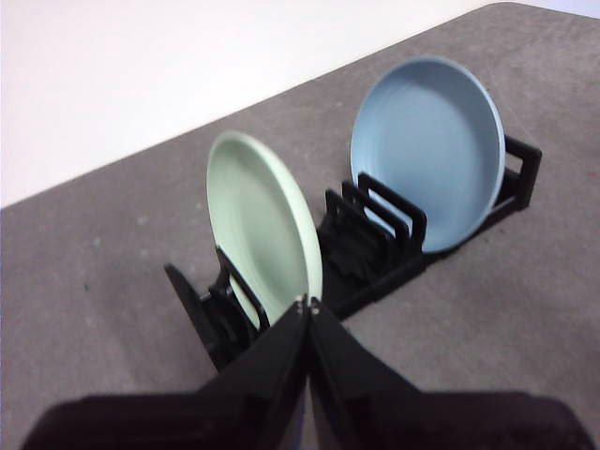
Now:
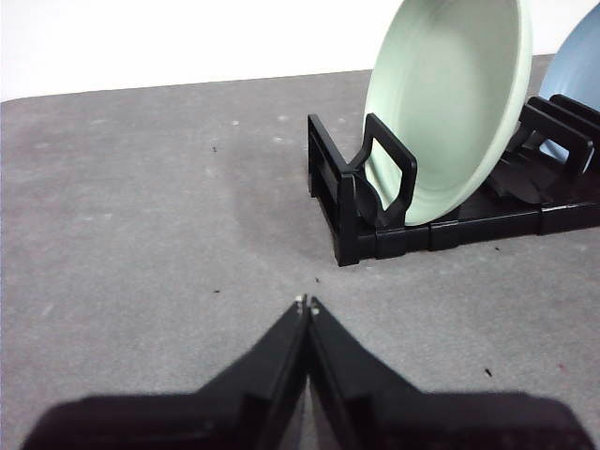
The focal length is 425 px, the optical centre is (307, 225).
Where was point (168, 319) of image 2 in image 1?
out of view
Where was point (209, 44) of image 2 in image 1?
[39, 153]
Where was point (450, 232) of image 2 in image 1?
hidden
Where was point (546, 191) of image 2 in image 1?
[371, 265]
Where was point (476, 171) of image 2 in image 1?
hidden
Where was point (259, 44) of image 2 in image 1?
[92, 136]
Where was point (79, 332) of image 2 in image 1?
out of view
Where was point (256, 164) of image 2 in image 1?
[132, 294]
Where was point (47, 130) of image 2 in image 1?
out of view
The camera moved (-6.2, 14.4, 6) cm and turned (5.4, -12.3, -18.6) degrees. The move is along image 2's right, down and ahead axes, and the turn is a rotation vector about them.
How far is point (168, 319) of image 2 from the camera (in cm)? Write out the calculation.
Same point in image 1: out of view, so can't triangulate
Estimated depth ≈ 28.2 cm
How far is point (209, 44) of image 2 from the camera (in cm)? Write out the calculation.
Same point in image 1: (39, 153)
Lens distortion: small
Corrected for the turn = (39, 153) rotated by (-5.4, 12.3, 18.6) degrees = (181, 139)
Shift in y = 139 - 44 = 95 px
Pixels from centre = 139 - 225 = -86 px
Depth = (focal length * move down - pixels from centre * move ahead) / shift = (425 * 14.4 - (-86) * 6) / 95 = (6120 - (-516)) / 95 = 6636 / 95 = 69.9 cm
